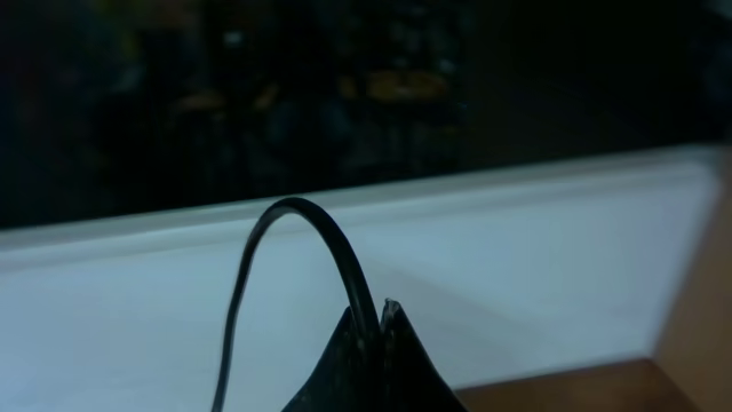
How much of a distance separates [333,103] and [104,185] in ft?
1.016

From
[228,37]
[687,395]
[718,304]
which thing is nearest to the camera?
[228,37]

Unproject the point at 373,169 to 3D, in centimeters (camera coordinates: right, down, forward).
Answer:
(1.5, -4.6, 49.9)

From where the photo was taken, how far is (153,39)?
1.371 feet

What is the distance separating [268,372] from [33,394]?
11.88 inches

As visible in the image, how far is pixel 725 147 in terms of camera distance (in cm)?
49.0

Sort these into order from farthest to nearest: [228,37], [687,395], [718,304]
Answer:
[687,395], [718,304], [228,37]

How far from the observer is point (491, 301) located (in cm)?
56.0

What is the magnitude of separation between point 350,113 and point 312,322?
289 millimetres

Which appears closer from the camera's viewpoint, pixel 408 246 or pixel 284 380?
pixel 408 246

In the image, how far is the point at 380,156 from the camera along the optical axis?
0.504 m

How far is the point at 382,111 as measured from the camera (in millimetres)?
480

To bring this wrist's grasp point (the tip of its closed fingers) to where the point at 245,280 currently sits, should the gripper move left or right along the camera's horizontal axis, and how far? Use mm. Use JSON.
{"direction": "left", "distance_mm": 147}

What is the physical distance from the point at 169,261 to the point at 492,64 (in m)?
0.466

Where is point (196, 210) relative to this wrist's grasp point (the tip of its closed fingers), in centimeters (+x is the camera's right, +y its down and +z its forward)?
(-19.6, -2.8, 34.1)

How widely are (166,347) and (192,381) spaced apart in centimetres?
7.6

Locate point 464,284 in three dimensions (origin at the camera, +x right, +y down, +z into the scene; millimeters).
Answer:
(148, 115, 535)

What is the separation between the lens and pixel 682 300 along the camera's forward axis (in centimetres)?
56.9

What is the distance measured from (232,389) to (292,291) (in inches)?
8.01

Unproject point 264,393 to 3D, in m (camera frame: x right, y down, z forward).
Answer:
(-0.150, 0.291, 0.569)

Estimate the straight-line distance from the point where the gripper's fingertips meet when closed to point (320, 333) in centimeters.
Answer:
46.7

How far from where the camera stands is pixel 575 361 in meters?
0.655

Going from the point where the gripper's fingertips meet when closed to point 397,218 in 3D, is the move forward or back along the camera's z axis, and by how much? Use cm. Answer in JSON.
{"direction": "forward", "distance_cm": 36.4}

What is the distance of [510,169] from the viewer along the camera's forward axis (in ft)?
1.590

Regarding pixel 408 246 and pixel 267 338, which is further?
pixel 267 338

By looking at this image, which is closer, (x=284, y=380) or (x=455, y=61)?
(x=455, y=61)

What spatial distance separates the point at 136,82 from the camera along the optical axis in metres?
0.433
